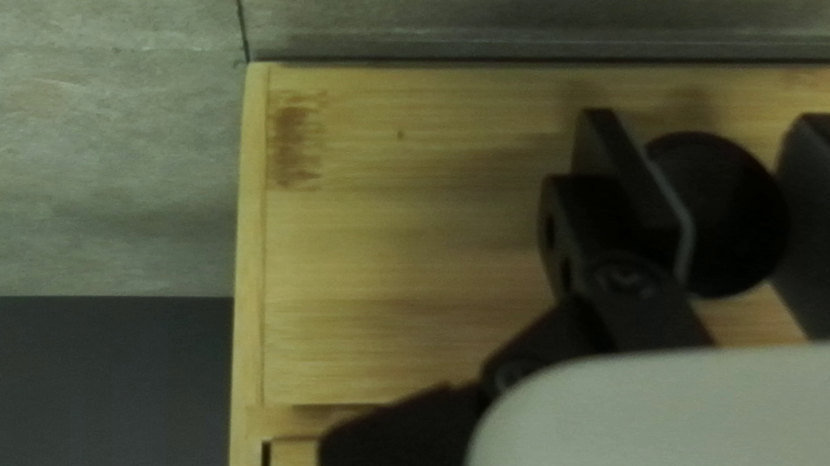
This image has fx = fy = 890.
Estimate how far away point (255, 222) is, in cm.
17.5
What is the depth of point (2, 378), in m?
0.495
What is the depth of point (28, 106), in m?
0.238
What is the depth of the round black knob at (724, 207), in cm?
15.7
